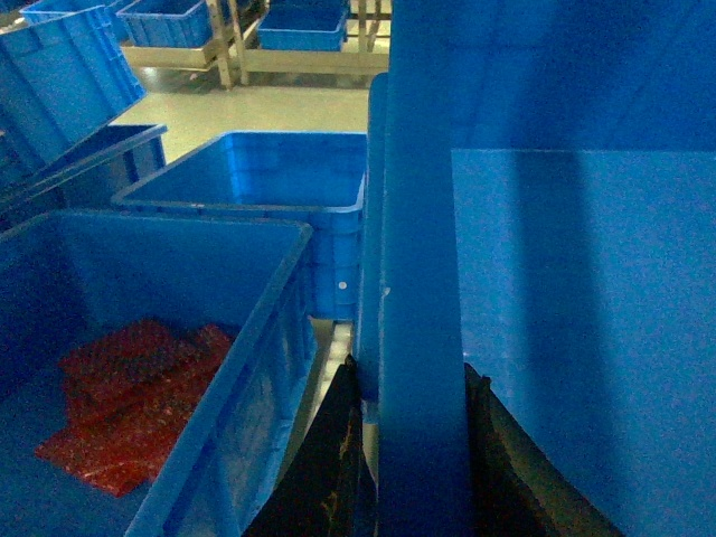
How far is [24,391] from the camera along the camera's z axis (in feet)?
1.583

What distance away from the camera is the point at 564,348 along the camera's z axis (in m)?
0.239

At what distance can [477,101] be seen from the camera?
0.848 feet

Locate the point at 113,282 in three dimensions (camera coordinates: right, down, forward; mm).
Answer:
(-320, 6, 559)

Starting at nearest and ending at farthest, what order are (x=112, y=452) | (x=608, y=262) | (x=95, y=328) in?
(x=608, y=262), (x=112, y=452), (x=95, y=328)

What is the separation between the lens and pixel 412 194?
9.8 centimetres

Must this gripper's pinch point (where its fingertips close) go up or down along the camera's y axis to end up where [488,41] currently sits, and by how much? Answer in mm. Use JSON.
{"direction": "up", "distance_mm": 139}

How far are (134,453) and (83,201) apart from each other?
1.602ft

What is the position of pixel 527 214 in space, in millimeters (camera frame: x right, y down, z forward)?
(97, -39, 277)

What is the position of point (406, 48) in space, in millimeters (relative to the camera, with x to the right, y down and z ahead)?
(11, -67, 130)

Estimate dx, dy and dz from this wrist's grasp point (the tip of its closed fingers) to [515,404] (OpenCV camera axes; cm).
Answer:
(6.7, 4.4, 13.5)

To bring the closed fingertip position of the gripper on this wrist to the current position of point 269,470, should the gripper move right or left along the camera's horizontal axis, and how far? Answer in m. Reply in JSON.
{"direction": "left", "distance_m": 0.096}

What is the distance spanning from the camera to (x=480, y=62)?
0.233 meters

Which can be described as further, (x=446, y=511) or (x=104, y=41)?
(x=104, y=41)

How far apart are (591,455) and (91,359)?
495 mm

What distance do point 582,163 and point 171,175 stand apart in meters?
0.601

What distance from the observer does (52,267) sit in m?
0.523

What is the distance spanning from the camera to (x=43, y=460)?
16.14 inches

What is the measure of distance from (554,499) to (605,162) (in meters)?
0.282

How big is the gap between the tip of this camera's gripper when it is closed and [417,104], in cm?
6.9

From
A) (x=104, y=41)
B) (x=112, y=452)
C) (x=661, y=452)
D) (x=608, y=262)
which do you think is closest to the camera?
(x=661, y=452)

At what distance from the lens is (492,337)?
0.813 feet

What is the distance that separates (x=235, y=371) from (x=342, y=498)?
0.240 m

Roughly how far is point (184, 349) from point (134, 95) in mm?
603

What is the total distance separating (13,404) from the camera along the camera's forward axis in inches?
18.41

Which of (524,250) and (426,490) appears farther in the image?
(524,250)

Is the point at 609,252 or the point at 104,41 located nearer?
the point at 609,252
